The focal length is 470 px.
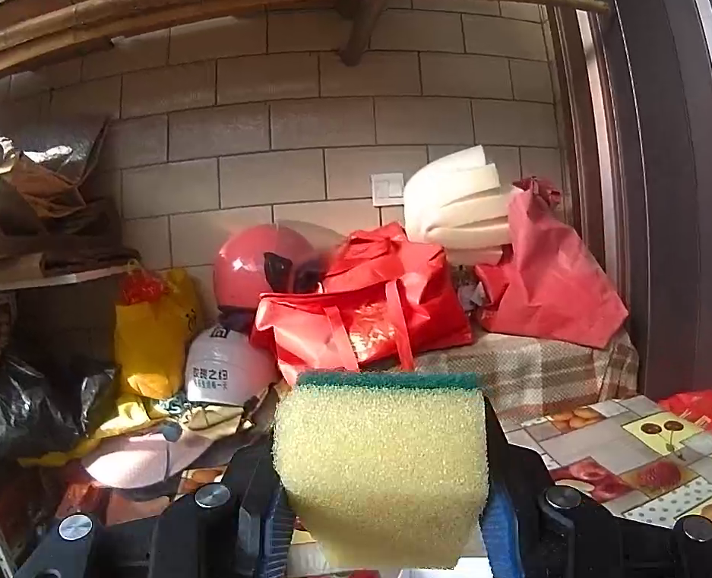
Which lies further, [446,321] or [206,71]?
[206,71]

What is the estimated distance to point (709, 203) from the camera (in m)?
0.863

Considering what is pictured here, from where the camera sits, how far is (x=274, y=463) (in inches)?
3.66

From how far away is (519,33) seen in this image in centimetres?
120.4

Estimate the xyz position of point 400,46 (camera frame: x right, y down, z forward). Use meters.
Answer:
(0.116, -0.674, 1.174)

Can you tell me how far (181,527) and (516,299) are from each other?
925mm

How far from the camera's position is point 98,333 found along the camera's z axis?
1044 mm

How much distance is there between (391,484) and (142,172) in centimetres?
123.6

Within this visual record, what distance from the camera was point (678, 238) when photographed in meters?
0.902

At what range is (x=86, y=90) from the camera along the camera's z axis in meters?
1.077

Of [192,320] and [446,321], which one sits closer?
[446,321]

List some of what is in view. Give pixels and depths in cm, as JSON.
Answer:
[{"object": "yellow scouring sponge", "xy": [380, 470], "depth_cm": 8.7}]

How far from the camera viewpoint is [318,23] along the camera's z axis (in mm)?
1141

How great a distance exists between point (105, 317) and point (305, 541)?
81.5cm

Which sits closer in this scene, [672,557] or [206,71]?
[672,557]

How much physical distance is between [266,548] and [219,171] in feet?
3.886

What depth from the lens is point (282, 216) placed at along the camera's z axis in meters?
1.181

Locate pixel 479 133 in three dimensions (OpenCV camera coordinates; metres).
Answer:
(0.340, -0.435, 1.222)
